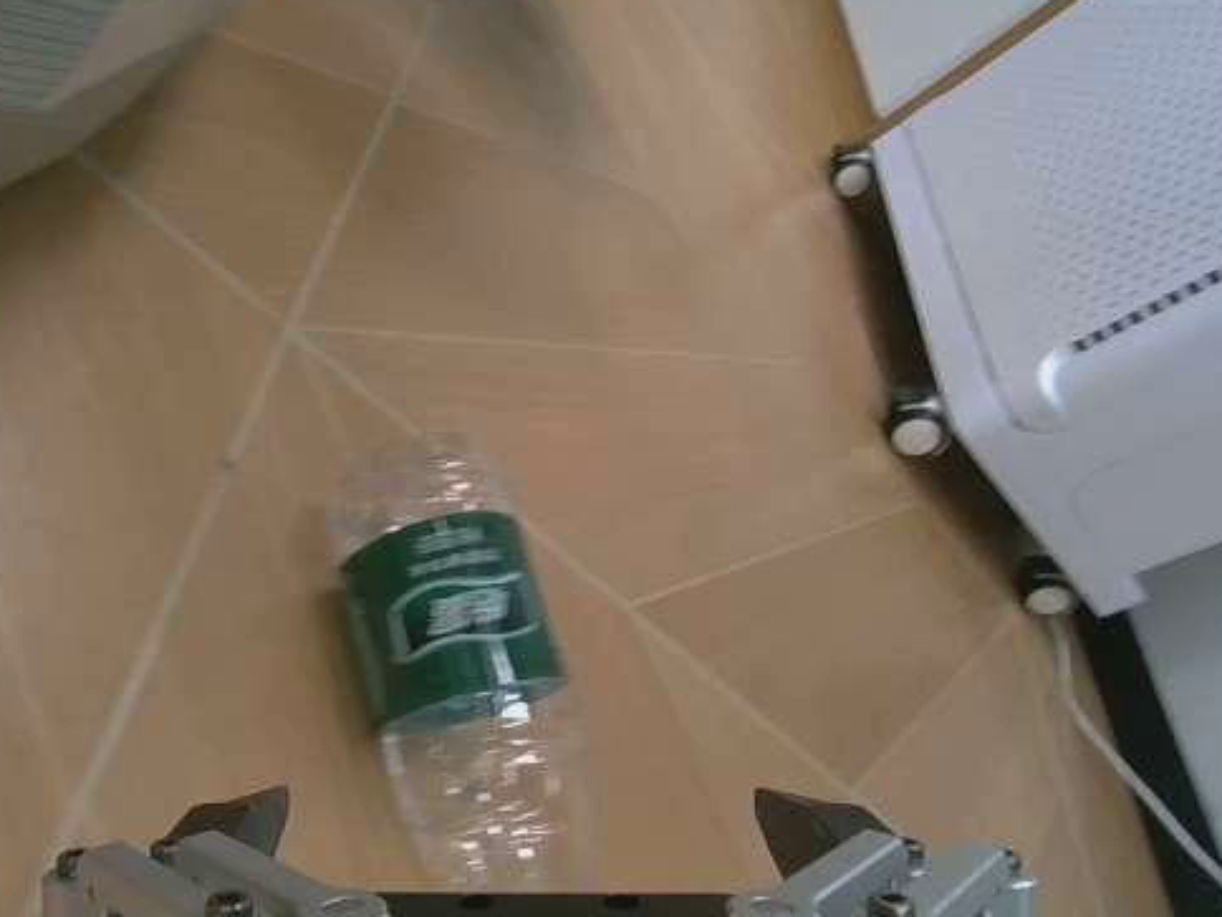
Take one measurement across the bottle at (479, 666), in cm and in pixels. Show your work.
Real size ≈ 6.1 cm
Edge pixels: (366, 695), (557, 647)
Size in pixels = √((557 − 366)² + (695 − 647)²) = 197 px
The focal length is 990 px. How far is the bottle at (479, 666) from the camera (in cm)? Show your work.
Depth = focal length × real size / size in pixels = 990 × 6.1 / 197 = 30.7 cm
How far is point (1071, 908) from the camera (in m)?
0.76
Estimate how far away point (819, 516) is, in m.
0.71
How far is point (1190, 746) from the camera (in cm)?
104.2
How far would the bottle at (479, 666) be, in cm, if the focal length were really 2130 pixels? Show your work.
Depth = focal length × real size / size in pixels = 2130 × 6.1 / 197 = 66.0 cm
